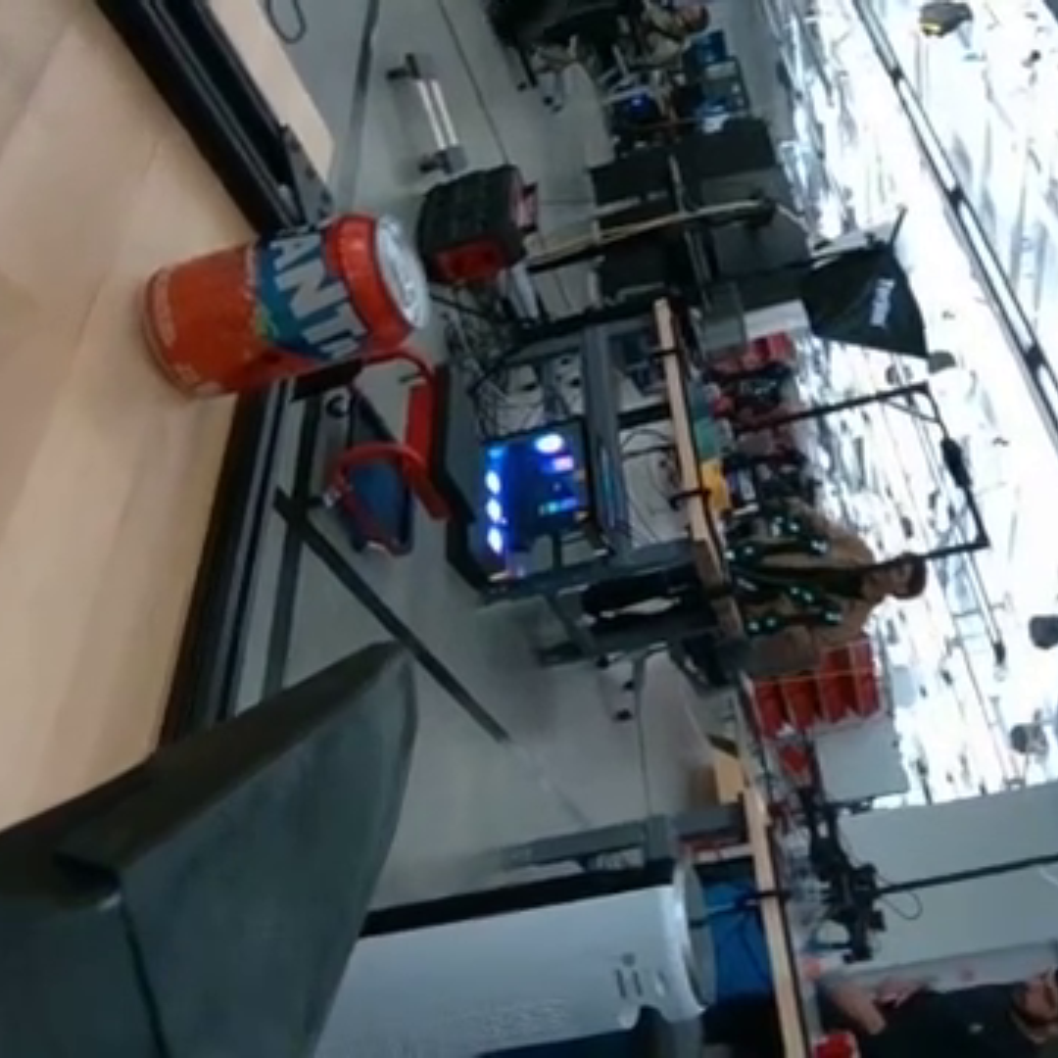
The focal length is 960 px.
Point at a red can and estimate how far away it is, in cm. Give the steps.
Pixel: (304, 298)
Opposite edges: (265, 240), (305, 372)
Size in pixels = sqrt((305 - 265)^2 + (372 - 240)^2) = 138 px
Actual size ≈ 6.4 cm
Distance from the camera = focal length * actual size / size in pixels = 960 * 6.4 / 138 = 44.5 cm
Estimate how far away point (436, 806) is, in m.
2.680
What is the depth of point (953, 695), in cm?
454.1
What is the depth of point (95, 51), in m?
0.465
